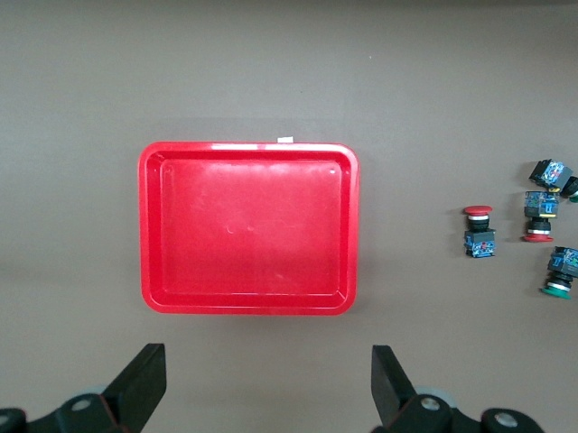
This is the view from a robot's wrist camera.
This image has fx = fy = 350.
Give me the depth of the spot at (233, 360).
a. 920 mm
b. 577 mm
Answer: b.
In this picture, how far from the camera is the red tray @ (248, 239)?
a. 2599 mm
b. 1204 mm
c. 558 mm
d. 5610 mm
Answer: c.
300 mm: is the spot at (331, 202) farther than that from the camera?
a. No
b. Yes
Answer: b.
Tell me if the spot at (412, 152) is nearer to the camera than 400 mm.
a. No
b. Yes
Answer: a.
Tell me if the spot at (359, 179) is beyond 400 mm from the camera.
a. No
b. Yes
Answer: b.
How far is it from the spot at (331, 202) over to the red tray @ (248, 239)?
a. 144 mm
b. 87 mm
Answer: a.
